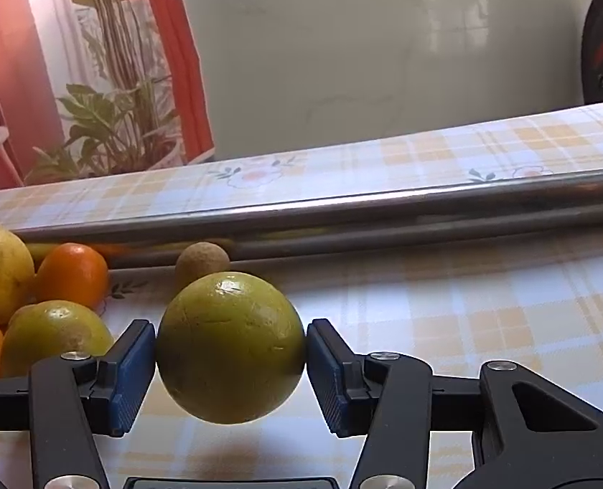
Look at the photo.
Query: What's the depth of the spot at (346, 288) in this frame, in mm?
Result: 243
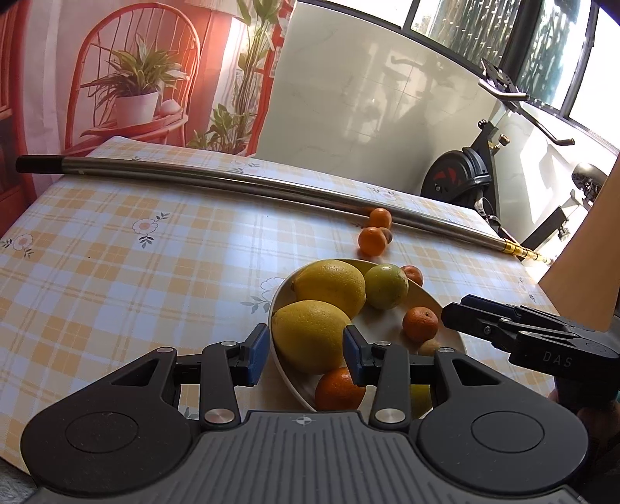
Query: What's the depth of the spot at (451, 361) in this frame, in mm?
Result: 82
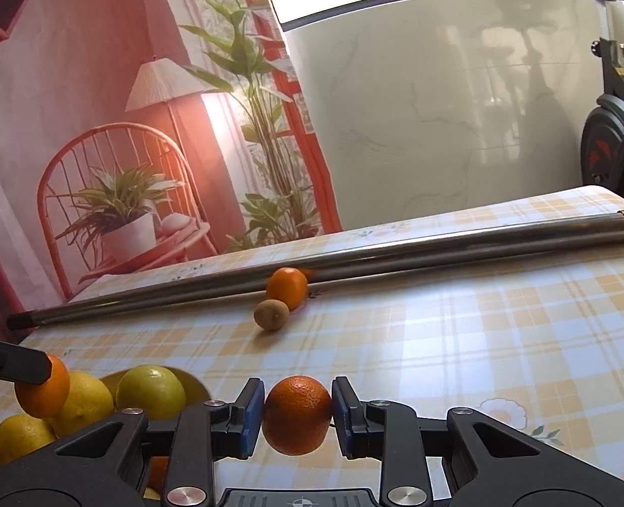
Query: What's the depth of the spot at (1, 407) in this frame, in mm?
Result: 304
